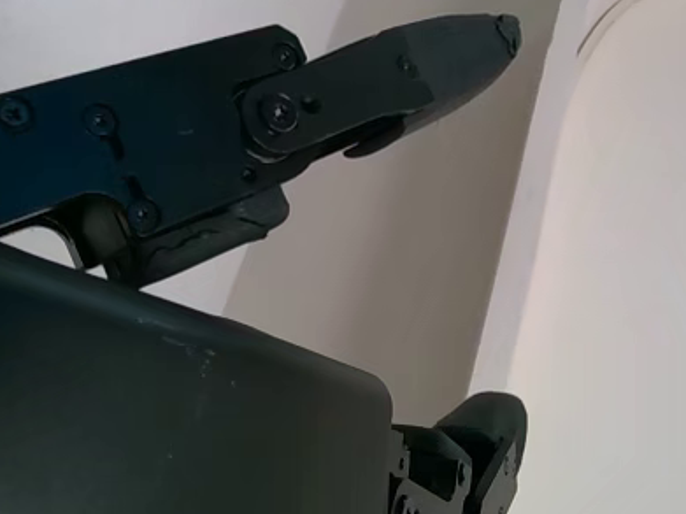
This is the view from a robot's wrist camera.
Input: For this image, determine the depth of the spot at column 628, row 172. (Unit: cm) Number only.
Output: 83.9
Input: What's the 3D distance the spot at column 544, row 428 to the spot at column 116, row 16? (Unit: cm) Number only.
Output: 59.2
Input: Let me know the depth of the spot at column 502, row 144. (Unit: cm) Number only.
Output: 84.9
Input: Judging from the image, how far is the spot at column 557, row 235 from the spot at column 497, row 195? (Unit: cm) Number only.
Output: 8.5
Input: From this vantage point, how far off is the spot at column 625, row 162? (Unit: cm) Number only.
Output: 84.5
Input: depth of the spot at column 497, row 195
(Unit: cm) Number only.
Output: 82.4
